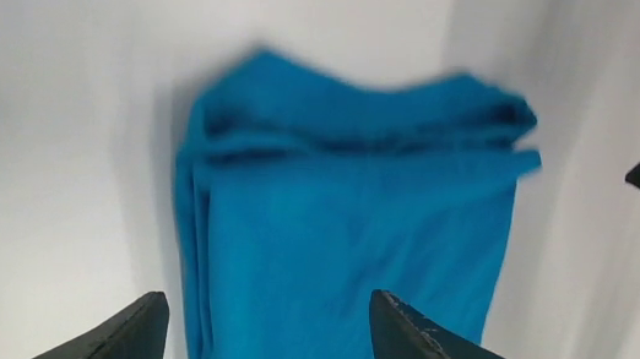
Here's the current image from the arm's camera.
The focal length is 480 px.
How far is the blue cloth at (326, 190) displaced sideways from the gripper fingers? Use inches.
right 1.1
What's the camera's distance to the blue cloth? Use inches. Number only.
9.2
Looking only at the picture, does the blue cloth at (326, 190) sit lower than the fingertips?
no
